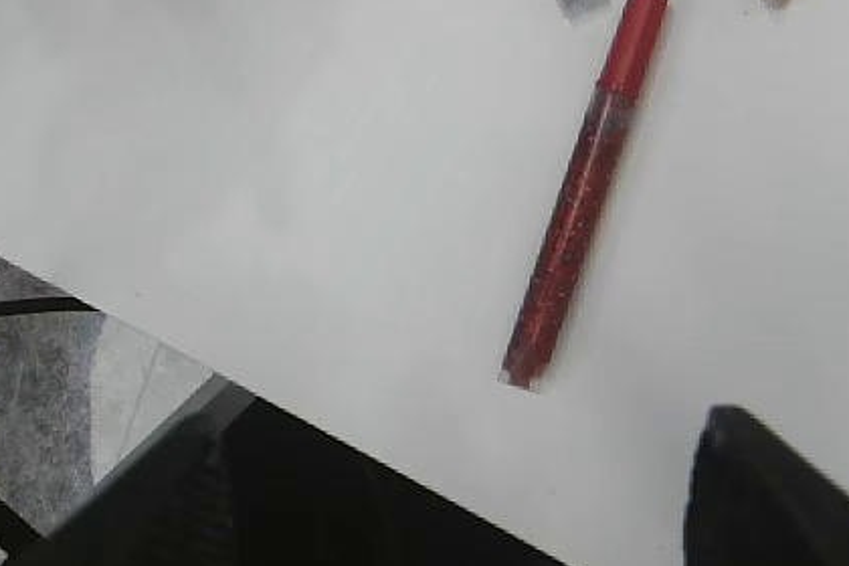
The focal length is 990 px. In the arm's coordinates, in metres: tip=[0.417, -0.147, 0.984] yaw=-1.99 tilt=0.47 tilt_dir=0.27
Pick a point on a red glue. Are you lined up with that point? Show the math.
Red glue: pixel (587, 189)
Where the gripper would land: (636, 265)
Gap right in the image ≈ -0.014 m
Gap up in the image ≈ 0.024 m
Image right, in the arm's axes = (cos(yaw), sin(yaw)) = (cos(-1.99), sin(-1.99)) = (-0.407, -0.913)
Image up, in the arm's axes = (-sin(yaw), cos(yaw)) = (0.913, -0.407)
Move = gap right × image right + gap up × image up = -0.014 × (-0.407, -0.913) + 0.024 × (0.913, -0.407) = (0.028, 0.003) m
Goal = tip + move = (0.417, -0.147) + (0.028, 0.003) = (0.445, -0.144) m
Length of the move = √(0.028² + 0.003²) = 0.028 m
Lined up (within 0.02 m)? 0.028 ≥ 0.02, so no
